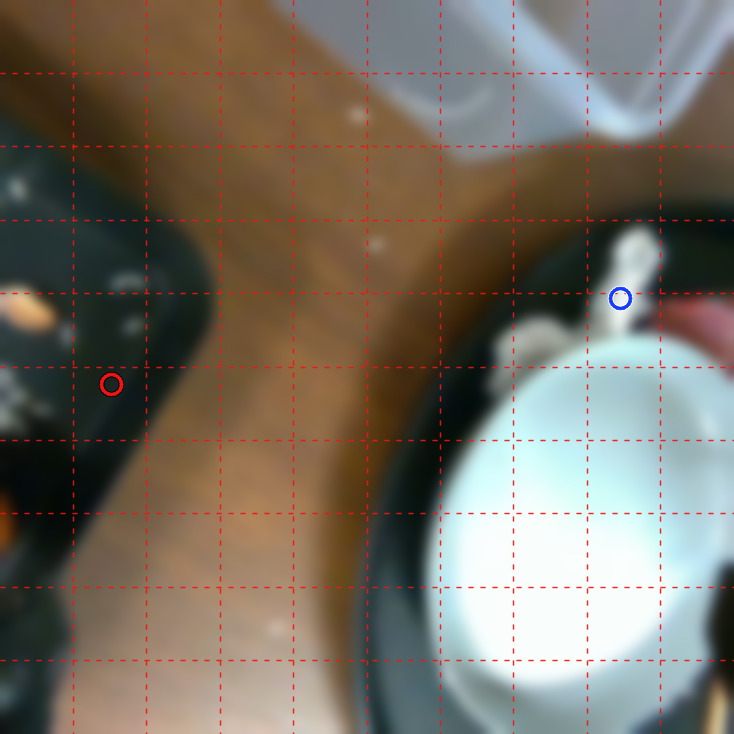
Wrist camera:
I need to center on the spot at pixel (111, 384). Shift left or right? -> left
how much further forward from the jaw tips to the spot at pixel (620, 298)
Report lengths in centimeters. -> ~18.9 centimeters
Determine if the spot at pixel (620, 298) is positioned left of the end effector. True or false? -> false
